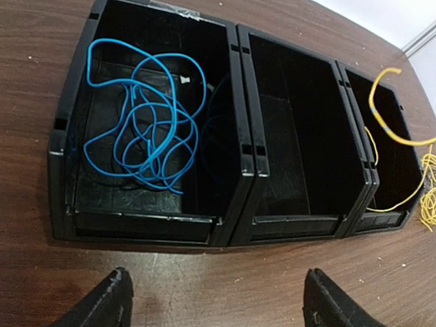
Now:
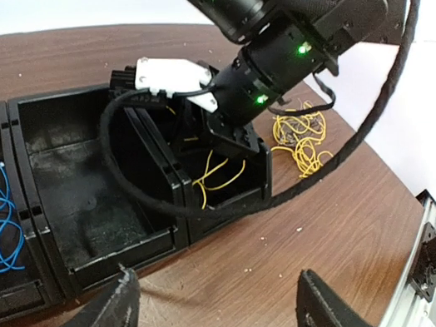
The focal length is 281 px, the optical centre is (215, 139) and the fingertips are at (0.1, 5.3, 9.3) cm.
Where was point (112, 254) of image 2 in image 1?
[292, 219]
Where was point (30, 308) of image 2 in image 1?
[189, 240]
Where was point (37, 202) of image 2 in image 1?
[263, 142]
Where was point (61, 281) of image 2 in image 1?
[239, 227]
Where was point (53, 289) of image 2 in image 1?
[227, 232]
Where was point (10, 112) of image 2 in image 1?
[240, 38]
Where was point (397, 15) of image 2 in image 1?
out of view
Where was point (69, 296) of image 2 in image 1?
[232, 243]
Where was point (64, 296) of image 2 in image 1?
[229, 242]
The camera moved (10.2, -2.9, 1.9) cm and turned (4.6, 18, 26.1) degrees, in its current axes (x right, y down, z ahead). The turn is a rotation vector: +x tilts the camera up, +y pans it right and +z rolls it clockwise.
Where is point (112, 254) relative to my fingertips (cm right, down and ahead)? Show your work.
In image 1: (292, 219)
Lens distortion: too large to triangulate
Depth by eye ≈ 19.9 cm
Right of the camera ≈ -8.1 cm
Down from the camera ≈ 9.0 cm
Offset = (right, down, depth) - fingertips = (-8.1, 9.0, 19.9) - (0.1, 5.3, 9.3) = (-8.2, 3.7, 10.6) cm
Between the fingers? no
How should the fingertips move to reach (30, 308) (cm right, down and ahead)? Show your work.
In image 1: (189, 240)
Lens distortion: too large to triangulate
Depth by eye ≈ 15.3 cm
Right of the camera ≈ -13.9 cm
Down from the camera ≈ 12.7 cm
Offset = (right, down, depth) - fingertips = (-13.9, 12.7, 15.3) - (0.1, 5.3, 9.3) = (-14.0, 7.4, 6.0) cm
Between the fingers? no
